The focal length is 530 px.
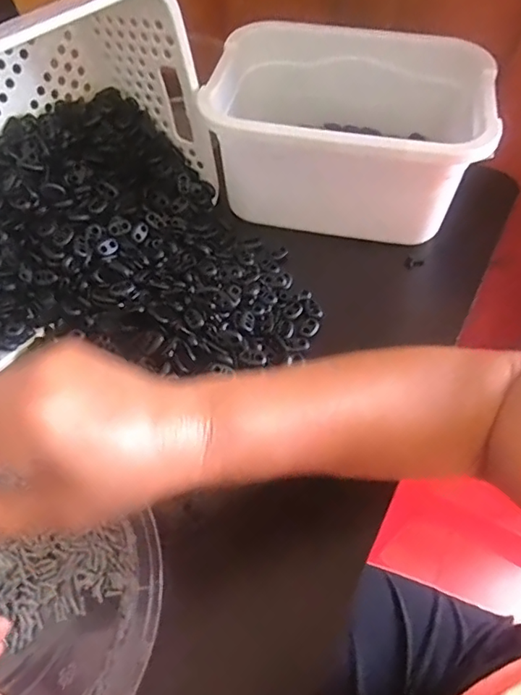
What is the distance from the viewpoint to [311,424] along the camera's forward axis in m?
0.29

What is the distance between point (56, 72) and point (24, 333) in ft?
0.81

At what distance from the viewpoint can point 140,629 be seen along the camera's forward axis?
31.9 centimetres

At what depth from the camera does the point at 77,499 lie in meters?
0.23

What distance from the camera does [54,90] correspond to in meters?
0.49

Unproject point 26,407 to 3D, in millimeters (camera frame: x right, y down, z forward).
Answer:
(-97, 25, 220)

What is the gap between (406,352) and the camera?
0.33 meters

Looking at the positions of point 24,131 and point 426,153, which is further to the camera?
point 24,131

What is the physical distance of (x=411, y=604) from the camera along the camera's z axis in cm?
46.8

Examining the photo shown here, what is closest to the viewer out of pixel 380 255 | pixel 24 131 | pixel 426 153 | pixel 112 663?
pixel 112 663

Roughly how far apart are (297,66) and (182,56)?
170 millimetres

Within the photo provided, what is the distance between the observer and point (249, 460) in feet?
0.91

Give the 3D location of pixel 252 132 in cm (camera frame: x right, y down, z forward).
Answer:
(-0.7, -17.8, 44.0)

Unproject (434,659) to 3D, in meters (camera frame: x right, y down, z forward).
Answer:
(0.145, 0.260, 0.440)

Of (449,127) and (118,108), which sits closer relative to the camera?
(118,108)

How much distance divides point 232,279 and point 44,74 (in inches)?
10.04

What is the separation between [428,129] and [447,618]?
0.49 m

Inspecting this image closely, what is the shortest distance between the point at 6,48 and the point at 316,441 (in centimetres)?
42.9

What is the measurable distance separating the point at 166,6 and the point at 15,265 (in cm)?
24.5

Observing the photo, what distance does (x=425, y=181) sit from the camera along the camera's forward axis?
0.45m

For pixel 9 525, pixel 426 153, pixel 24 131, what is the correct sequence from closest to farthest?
pixel 9 525 < pixel 426 153 < pixel 24 131

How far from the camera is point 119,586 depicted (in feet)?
1.10

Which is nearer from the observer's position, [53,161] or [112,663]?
[112,663]
